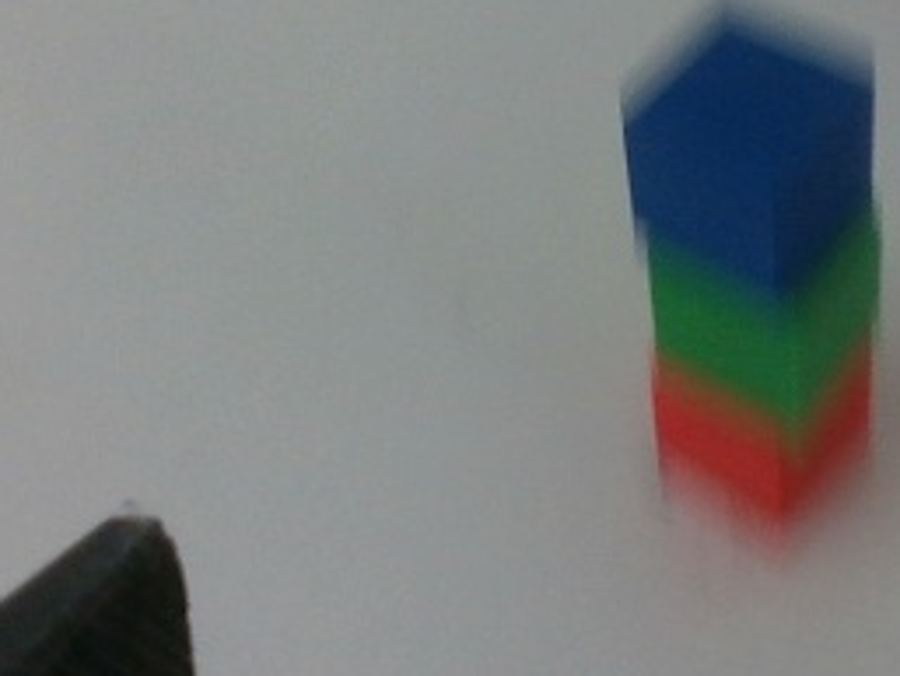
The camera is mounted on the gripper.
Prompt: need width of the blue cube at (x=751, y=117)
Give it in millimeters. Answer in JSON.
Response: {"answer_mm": 70}

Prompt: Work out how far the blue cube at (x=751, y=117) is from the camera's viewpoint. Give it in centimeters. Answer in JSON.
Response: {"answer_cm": 40.5}

